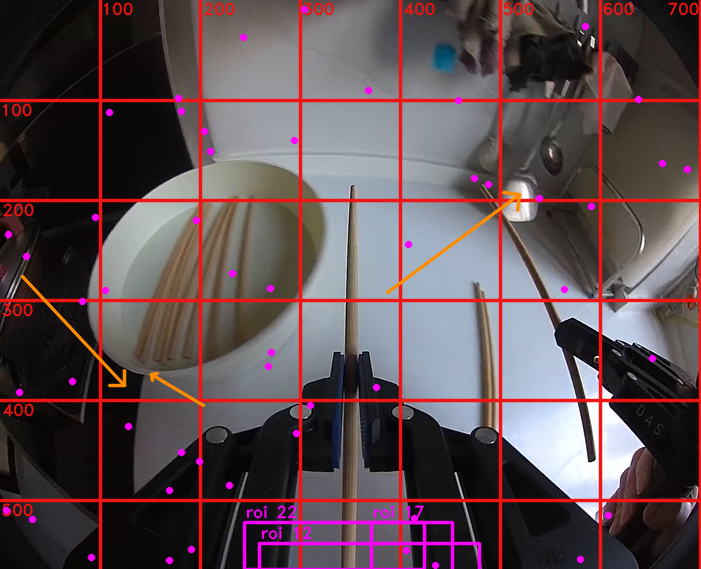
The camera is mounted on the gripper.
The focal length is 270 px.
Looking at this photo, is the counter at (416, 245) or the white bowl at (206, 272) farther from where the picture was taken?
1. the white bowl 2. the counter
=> 2
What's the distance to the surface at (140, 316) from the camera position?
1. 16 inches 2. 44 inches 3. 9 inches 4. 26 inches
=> 3
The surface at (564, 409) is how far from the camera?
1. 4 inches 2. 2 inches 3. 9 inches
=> 3
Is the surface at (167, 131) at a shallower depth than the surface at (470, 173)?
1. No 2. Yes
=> 2
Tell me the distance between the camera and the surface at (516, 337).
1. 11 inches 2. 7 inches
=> 1
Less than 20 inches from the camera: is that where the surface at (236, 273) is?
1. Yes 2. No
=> 1
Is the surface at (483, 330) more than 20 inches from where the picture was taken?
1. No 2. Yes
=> 1
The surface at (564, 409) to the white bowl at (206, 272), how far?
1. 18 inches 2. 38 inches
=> 1
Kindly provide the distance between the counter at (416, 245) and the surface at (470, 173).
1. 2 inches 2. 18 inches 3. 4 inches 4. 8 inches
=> 4
